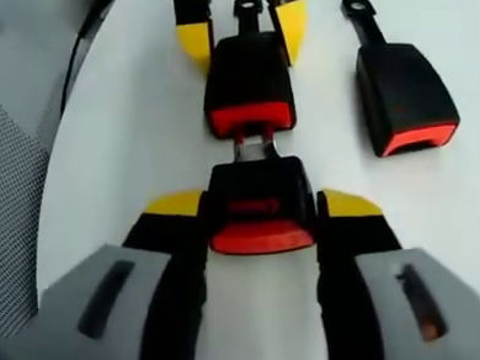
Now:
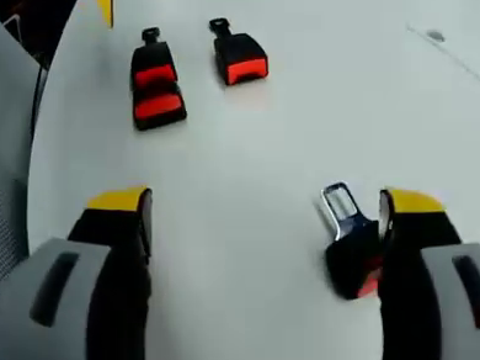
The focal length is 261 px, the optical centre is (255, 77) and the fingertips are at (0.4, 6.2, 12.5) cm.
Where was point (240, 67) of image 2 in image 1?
[412, 134]
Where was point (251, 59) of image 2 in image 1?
[433, 124]
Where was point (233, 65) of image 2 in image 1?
[401, 132]
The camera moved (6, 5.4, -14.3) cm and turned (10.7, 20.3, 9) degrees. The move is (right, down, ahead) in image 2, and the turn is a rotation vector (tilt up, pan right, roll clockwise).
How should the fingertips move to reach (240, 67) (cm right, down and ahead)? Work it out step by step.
Same point in image 1: (412, 134)
Lens distortion: significant, but it mostly cancels in the depth
Without the rotation = (412, 134) rotated by (-10.7, -20.3, -9) degrees = (319, 159)
Parallax in y = 159 - 67 = 92 px
Pixels from centre = 159 - 77 = 82 px
Depth = (focal length · move down - pixels from centre · move ahead) / parallax = (261 · 5.4 - 82 · (-14.3)) / 92 = (1409.4 - (-1172.6)) / 92 = 2582 / 92 = 28.1 cm
Right of the camera = (x - centre x) · depth / focal length = (240 - 255) · 28.1 / 261 = -1.6 cm
Down from the camera = (y - centre y) · depth / focal length = (67 - 77) · 28.1 / 261 = -1.1 cm
Offset = (right, down, depth) - fingertips = (-1.6, -1.1, 28.1) - (0.4, 6.2, 12.5) = (-2.0, -7.3, 15.6) cm
Between the fingers? no
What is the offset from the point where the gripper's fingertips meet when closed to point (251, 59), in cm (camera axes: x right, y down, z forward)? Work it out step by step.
Same point in image 1: (433, 124)
Lens distortion: significant, but it mostly cancels in the depth
Without the rotation = (433, 124) rotated by (-10.7, -20.3, -9) degrees = (332, 146)
Parallax in y = 146 - 59 = 87 px
Pixels from centre = 146 - 77 = 69 px
Depth = (focal length · move down - pixels from centre · move ahead) / parallax = (261 · 5.4 - 69 · (-14.3)) / 87 = (1409.4 - (-986.7)) / 87 = 2396.1 / 87 = 27.5 cm
Right of the camera = (x - centre x) · depth / focal length = (251 - 255) · 27.5 / 261 = -0.4 cm
Down from the camera = (y - centre y) · depth / focal length = (59 - 77) · 27.5 / 261 = -1.9 cm
Offset = (right, down, depth) - fingertips = (-0.4, -1.9, 27.5) - (0.4, 6.2, 12.5) = (-0.8, -8.1, 15.0) cm
Between the fingers? no
